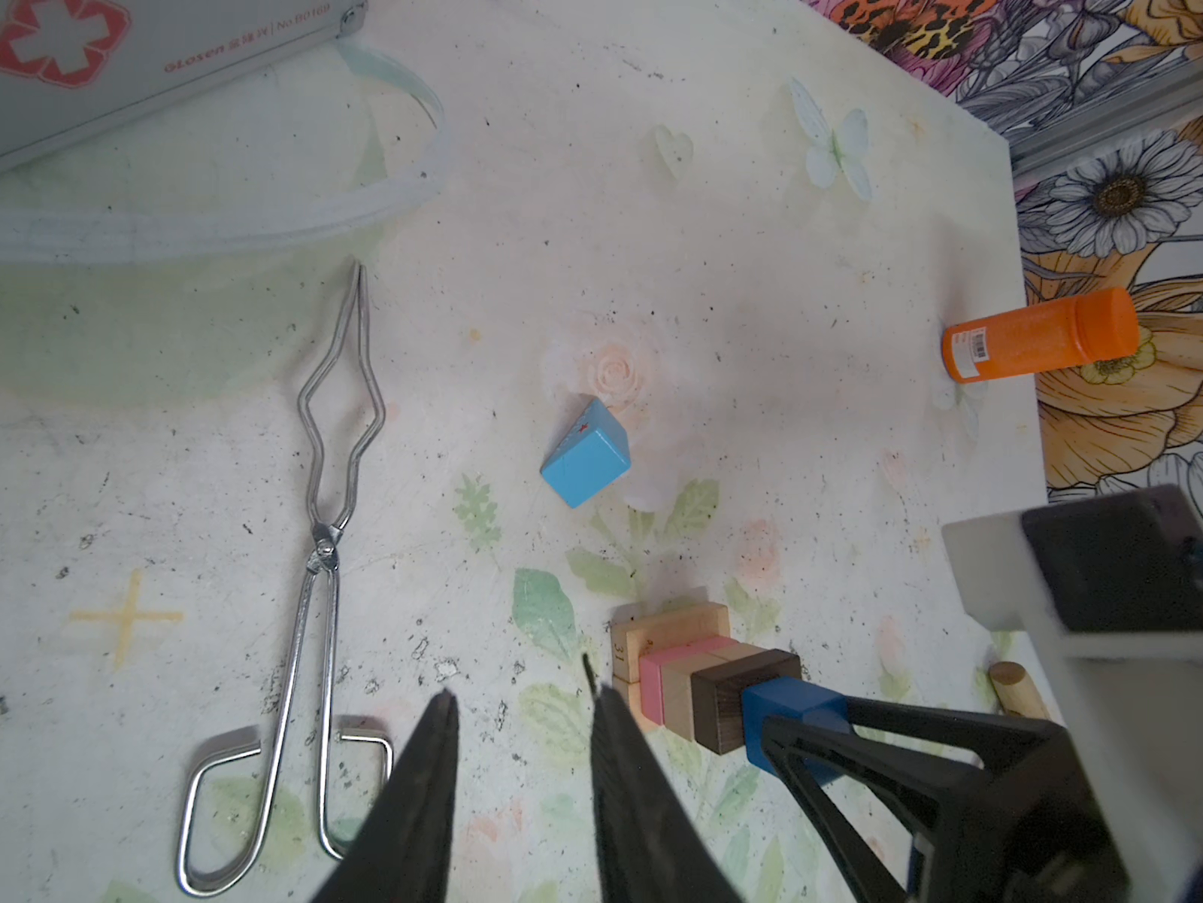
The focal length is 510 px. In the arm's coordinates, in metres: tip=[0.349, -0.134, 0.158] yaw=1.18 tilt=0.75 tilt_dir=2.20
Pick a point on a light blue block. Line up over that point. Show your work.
Light blue block: at (588, 459)
Where the gripper would land: (378, 607)
Error right in the image ≈ 0.099 m
Error up in the image ≈ 0.064 m
Image right, in the arm's axes = (cos(yaw), sin(yaw)) = (cos(1.18), sin(1.18)) = (0.381, 0.925)
Image up, in the arm's axes = (-sin(yaw), cos(yaw)) = (-0.925, 0.381)
Move = error right × image right + error up × image up = 0.099 × (0.381, 0.925) + 0.064 × (-0.925, 0.381) = (-0.021, 0.116) m
New position = tip + move = (0.349, -0.134) + (-0.021, 0.116) = (0.328, -0.018) m
Length of the move = √((-0.021)² + 0.116²) = 0.118 m
Lined up before moving (within 0.02 m)? 0.118 ≥ 0.02, so no
